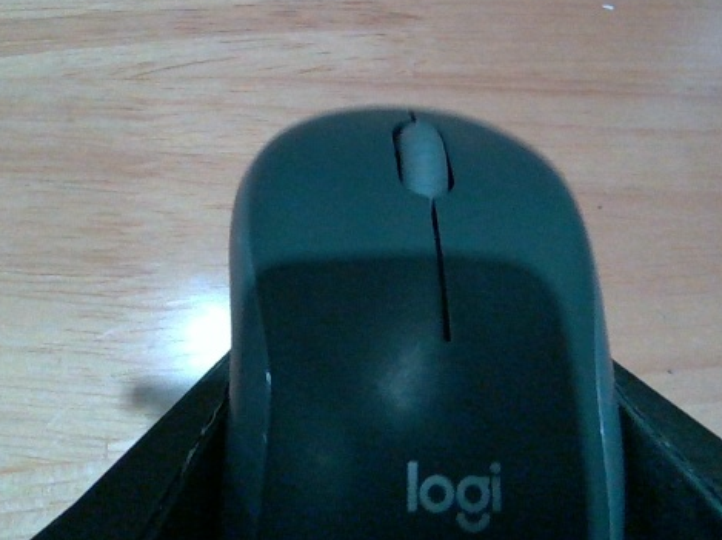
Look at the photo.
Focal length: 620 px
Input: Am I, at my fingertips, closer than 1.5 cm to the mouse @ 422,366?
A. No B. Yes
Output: A
